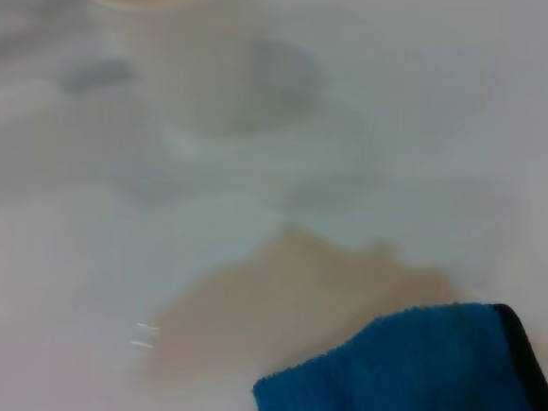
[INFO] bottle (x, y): Not in this picture.
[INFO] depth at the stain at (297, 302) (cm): 25.0
